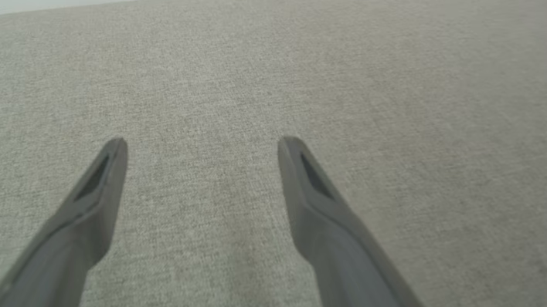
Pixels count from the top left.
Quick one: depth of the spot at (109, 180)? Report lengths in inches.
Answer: It's roughly 3.3 in from the lens.
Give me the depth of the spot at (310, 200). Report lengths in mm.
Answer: The depth is 90 mm.
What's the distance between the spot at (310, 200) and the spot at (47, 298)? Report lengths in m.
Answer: I'd say 0.058 m.
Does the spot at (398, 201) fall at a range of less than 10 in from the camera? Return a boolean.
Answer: true
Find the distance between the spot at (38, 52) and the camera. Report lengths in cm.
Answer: The spot at (38, 52) sits about 24.7 cm away.
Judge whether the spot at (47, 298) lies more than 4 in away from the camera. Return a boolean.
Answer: false
